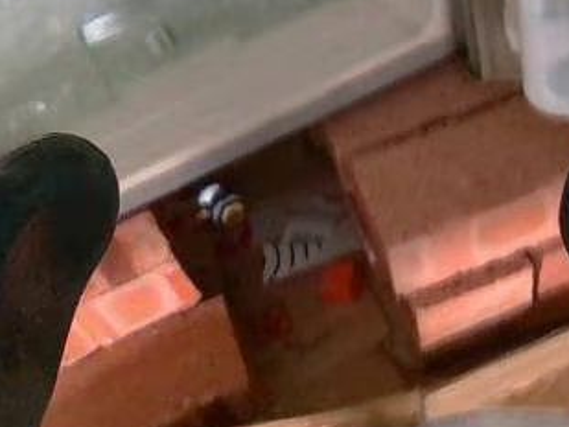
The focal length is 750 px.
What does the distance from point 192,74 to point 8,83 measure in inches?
5.41

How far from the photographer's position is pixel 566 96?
402 millimetres

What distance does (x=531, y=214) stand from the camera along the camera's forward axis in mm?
506

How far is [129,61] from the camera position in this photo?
57.5 centimetres

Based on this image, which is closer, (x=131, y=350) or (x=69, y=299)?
(x=69, y=299)

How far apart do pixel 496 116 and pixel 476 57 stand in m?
0.047

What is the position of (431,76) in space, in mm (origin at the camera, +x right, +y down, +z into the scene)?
(113, -105, 571)

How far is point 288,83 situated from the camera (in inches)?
21.70

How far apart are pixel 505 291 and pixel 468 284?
0.105ft

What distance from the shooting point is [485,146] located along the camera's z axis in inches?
20.58

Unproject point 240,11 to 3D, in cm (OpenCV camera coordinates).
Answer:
(-3.5, -15.7, 57.4)

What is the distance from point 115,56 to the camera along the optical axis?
56.7 centimetres

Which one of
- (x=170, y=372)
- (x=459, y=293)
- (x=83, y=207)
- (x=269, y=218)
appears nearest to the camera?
(x=83, y=207)

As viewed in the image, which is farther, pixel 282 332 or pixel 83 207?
pixel 282 332

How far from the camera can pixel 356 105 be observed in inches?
22.75

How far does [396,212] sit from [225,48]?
19.2 cm

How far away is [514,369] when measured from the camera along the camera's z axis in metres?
0.569

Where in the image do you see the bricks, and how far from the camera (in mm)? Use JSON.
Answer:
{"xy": [476, 225], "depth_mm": 503}
